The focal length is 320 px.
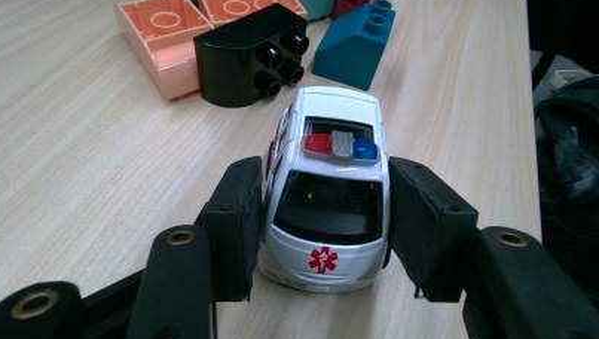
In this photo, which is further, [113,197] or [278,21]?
[278,21]

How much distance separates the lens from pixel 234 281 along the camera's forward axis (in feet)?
0.24

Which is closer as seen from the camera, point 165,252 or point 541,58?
point 165,252

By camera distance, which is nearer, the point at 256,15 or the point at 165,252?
the point at 165,252

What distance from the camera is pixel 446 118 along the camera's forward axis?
0.548 feet

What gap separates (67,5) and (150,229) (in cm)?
15.6

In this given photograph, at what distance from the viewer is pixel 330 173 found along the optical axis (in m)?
0.09

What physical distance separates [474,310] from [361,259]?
0.03 metres

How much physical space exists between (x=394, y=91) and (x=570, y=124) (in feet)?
0.46

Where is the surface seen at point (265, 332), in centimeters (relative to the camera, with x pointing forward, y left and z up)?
(10.0, 1.1, -5.0)

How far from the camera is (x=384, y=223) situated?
87mm

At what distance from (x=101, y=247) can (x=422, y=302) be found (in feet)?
0.36

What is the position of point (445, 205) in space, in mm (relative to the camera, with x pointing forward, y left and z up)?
(69, -31, -8)

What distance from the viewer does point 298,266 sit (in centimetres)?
8.6

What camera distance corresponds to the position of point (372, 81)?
0.542ft

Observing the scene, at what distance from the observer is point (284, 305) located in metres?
0.10

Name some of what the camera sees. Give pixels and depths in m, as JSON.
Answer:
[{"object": "teal brick", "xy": [354, 42], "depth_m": 0.152}, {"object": "white toy ambulance", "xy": [329, 205], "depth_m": 0.087}, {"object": "black brick", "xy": [250, 52], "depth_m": 0.130}]

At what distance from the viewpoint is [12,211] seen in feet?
0.37
